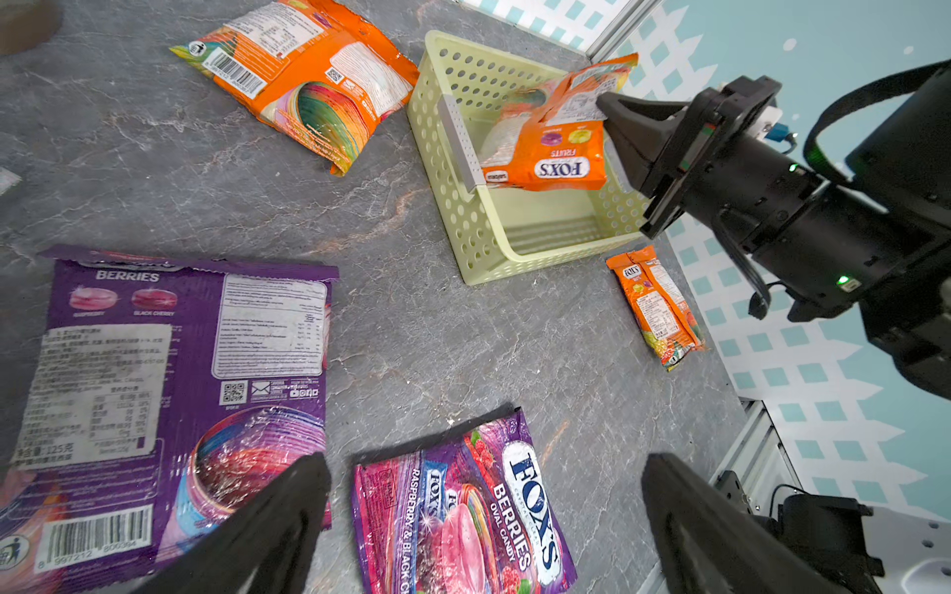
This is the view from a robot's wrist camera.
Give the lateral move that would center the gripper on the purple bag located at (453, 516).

Left: 0.7 inches.

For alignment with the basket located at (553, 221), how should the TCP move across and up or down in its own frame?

Right: 3.8 inches; down: 1.4 inches.

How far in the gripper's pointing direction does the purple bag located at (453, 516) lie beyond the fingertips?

2.9 inches.

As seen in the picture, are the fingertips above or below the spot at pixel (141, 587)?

Above.

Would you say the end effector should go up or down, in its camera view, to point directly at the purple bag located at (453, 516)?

Down.

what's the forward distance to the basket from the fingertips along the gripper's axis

14.3 inches.

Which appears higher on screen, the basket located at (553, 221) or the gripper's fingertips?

The basket located at (553, 221).

